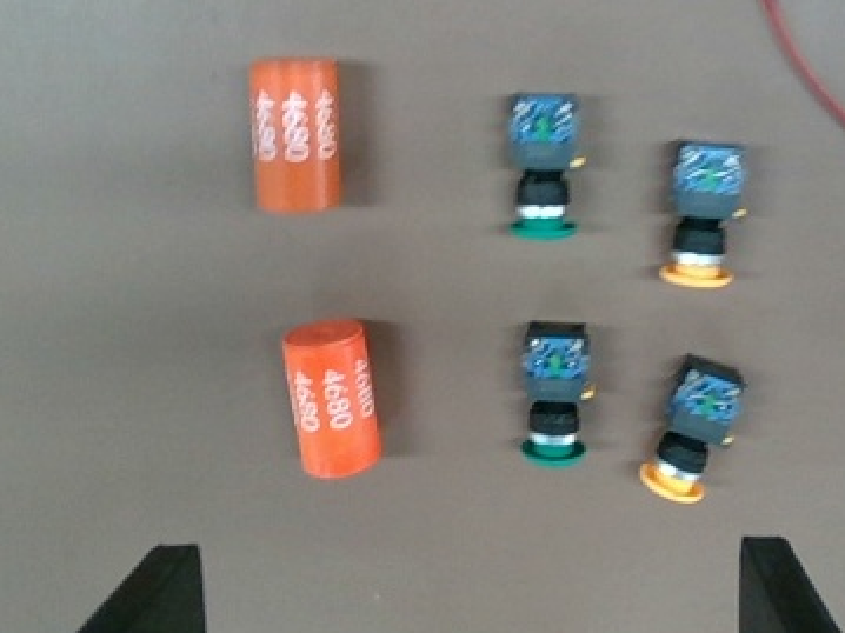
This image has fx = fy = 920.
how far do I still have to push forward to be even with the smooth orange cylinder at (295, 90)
About 31.9 centimetres, forward only.
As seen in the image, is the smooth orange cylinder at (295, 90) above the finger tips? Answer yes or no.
Yes.
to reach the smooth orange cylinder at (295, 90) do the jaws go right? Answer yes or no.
No
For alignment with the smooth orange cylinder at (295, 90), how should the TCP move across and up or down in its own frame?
The gripper should go 11.4 centimetres to the left and 10.1 centimetres up.
